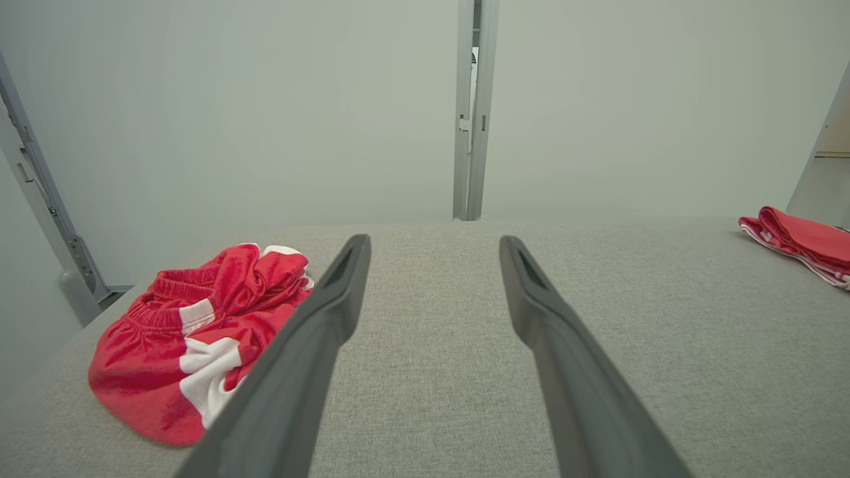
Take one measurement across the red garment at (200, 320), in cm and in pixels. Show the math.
True size: about 17.6 cm
Edge pixels: (125, 421), (256, 246)
Size in pixels = sqrt((256 - 125)^2 + (421 - 246)^2) = 219 px
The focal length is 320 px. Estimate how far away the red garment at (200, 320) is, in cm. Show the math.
Distance = focal length * true size / size in pixels = 320 * 17.6 / 219 = 25.7 cm
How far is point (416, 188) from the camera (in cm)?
82.4
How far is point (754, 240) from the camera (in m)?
0.47
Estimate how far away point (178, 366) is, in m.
0.22
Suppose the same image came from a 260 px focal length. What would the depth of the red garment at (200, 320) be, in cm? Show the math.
Distance = focal length * true size / size in pixels = 260 * 17.6 / 219 = 20.9 cm
